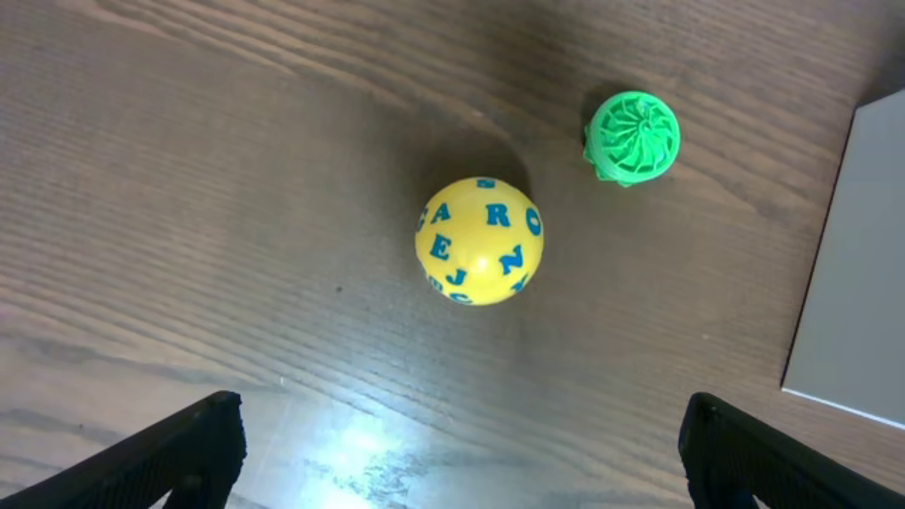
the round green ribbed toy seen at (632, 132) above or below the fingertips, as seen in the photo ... Above
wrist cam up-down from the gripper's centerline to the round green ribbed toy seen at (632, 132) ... Up 0.021 m
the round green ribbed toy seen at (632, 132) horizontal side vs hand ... Right
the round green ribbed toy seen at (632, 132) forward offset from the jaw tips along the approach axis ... 0.191 m
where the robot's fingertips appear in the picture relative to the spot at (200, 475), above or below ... Above
